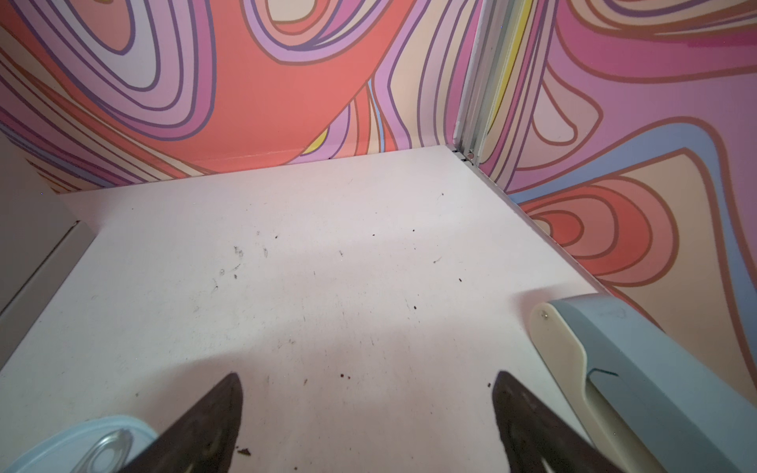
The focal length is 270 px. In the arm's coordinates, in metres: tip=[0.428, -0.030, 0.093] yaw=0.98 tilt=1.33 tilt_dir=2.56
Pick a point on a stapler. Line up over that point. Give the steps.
Stapler: pixel (663, 418)
Spot straight below the gripper: (362, 452)
Offset right in the picture ≈ 0.136 m
Offset up in the picture ≈ 0.001 m
Picture right, in the arm's axes = (cos(yaw), sin(yaw)) = (cos(0.98), sin(0.98)) = (0.557, 0.830)
Picture up, in the arm's axes = (-sin(yaw), cos(yaw)) = (-0.830, 0.557)
Move = offset right × picture right + offset up × picture up = 0.136 × (0.557, 0.830) + 0.001 × (-0.830, 0.557) = (0.075, 0.113) m
New position = tip + move = (0.428, -0.030) + (0.075, 0.113) = (0.503, 0.083) m
Distance to move = √(0.075² + 0.113²) = 0.136 m
Lined up before the move (within 0.02 m)? 0.136 ≥ 0.02, so no
